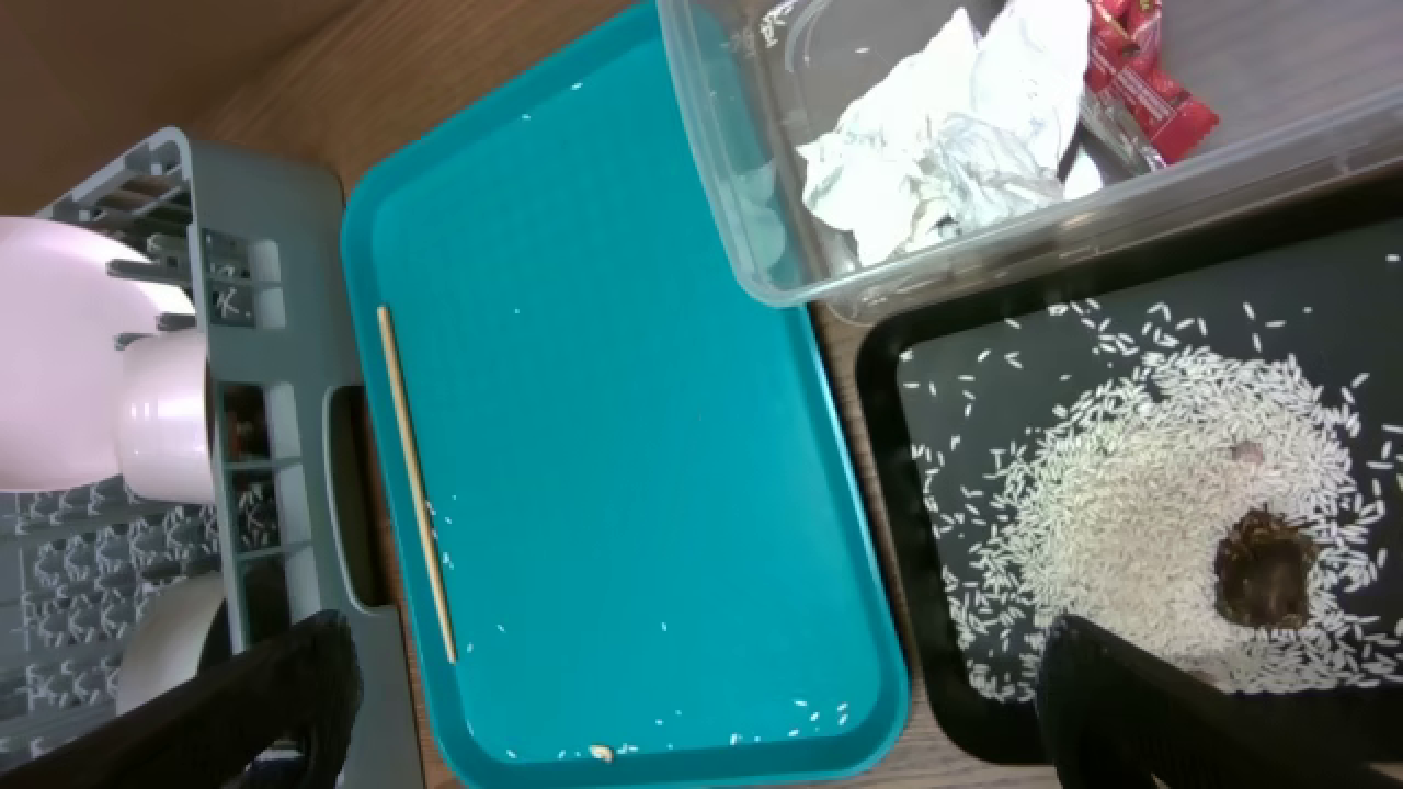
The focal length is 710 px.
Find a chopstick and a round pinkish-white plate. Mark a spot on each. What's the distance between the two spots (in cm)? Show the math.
Chopstick: at (382, 314), depth ~ 48.2 cm
Round pinkish-white plate: at (71, 307), depth ~ 49.3 cm
Offset in the image plane ~ 22.4 cm
Depth offset = 49.3 - 48.2 = 1.1 cm
Distance = sqrt(offset in the image plane**2 + depth offset**2) = sqrt(22.4**2 + 1.1**2) = 22.4 cm
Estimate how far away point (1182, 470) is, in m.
0.279
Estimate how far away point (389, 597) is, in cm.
47.9
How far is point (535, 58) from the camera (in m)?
0.438
